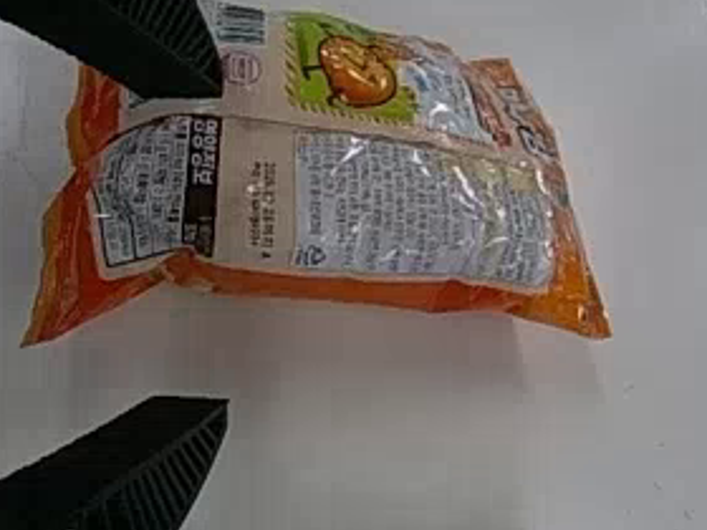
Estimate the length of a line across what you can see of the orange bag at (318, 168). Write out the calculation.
Real size ≈ 20.6 cm
Endpoints: (72, 172), (562, 165)
Size in pixels = √((562 − 72)² + (172 − 165)²) = 490 px
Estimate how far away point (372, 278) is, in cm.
20.9
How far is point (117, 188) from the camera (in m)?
0.177
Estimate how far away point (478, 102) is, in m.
0.254
